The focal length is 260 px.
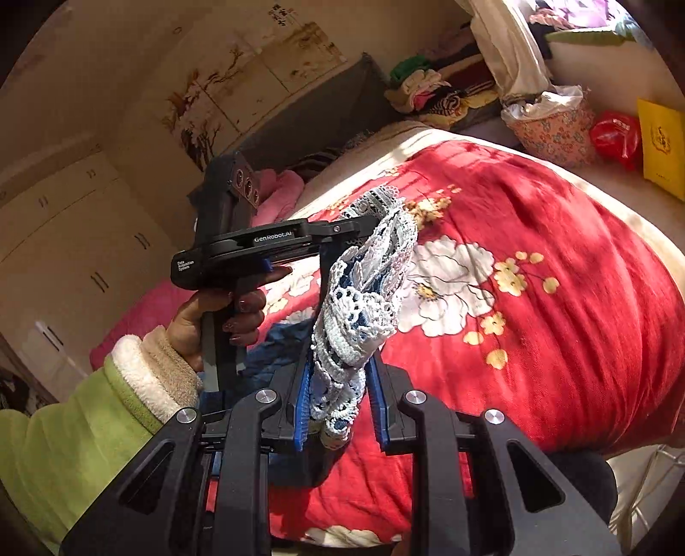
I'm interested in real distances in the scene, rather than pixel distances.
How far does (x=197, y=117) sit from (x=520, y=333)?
2.89 m

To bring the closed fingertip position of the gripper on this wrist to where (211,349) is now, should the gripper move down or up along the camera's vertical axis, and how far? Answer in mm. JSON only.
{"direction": "down", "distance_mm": 22}

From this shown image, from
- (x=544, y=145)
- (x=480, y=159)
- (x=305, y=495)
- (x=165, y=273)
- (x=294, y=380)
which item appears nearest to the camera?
(x=294, y=380)

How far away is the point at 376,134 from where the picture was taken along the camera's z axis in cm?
166.0

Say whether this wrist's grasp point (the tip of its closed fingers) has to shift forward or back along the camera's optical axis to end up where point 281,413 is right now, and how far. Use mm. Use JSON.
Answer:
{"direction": "back", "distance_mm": 54}

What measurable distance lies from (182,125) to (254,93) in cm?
84.5

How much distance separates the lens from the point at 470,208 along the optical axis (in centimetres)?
31.8

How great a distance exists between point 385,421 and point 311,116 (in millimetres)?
2291

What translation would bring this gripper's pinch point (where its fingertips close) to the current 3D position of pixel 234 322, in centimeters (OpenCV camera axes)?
(-9.1, -0.2, 8.2)

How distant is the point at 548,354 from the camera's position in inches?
5.72

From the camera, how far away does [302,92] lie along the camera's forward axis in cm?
180.4

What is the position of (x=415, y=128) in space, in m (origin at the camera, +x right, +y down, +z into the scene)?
(0.359, -0.721, 1.053)

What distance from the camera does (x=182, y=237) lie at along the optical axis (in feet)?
8.79

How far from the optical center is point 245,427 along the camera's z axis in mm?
65

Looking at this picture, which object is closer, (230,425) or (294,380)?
(230,425)

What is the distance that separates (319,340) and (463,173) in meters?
0.43

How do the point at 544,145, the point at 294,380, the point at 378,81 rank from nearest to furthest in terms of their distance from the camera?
the point at 294,380, the point at 544,145, the point at 378,81

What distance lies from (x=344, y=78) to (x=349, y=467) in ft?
7.72

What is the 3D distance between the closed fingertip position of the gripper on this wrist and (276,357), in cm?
22.4

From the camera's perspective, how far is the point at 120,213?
213.9 cm

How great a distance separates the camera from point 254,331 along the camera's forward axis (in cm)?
23.1

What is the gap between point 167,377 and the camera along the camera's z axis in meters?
0.19

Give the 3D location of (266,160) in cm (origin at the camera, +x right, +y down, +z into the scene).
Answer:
(-63.8, -106.6, 207.1)

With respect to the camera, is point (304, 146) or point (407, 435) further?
point (304, 146)

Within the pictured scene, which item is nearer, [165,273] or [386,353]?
[386,353]

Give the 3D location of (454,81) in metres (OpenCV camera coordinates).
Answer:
(0.723, -1.256, 1.176)

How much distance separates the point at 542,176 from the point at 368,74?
2.04 m
